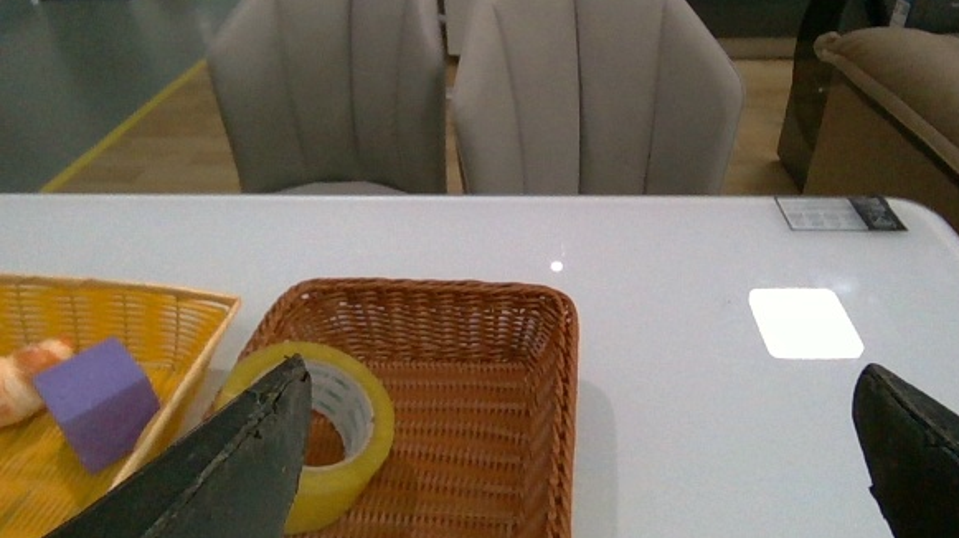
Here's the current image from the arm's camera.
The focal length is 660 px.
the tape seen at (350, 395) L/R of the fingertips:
left
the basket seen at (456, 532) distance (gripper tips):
37.3cm
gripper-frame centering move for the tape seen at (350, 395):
13.4cm to the left and 25.9cm down
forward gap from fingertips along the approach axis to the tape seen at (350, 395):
26.6cm
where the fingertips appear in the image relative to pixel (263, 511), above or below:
above
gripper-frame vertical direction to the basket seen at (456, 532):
down
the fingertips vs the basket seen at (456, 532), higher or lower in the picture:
higher
